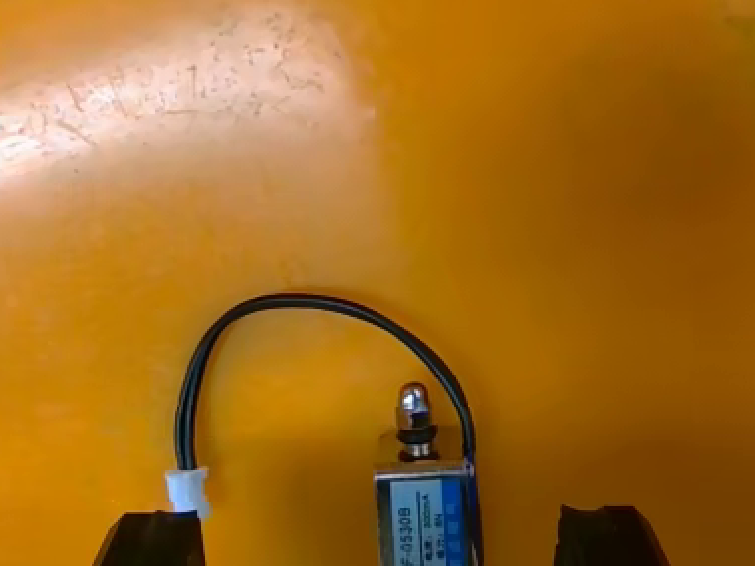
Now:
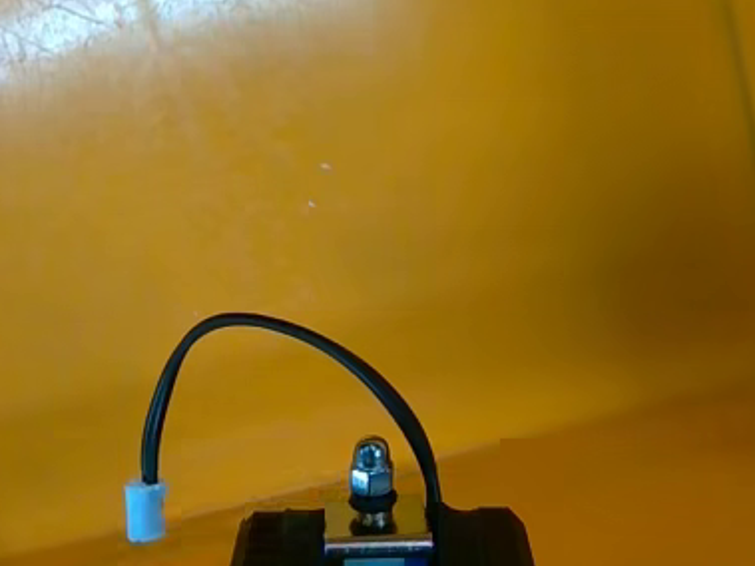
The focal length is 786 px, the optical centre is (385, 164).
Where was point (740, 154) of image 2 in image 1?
out of view
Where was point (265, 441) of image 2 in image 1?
out of view
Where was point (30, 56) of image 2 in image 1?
out of view
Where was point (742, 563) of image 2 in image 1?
out of view
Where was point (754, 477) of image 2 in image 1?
out of view
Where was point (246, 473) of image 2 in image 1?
out of view
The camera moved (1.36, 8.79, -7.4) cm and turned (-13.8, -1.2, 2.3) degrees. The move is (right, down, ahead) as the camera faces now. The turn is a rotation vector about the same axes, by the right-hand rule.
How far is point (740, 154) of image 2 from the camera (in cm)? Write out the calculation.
In image 1: out of view, so can't triangulate
Estimated depth ≈ 22.1 cm
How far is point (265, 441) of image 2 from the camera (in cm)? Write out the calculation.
In image 1: out of view, so can't triangulate
Estimated depth ≈ 25.6 cm
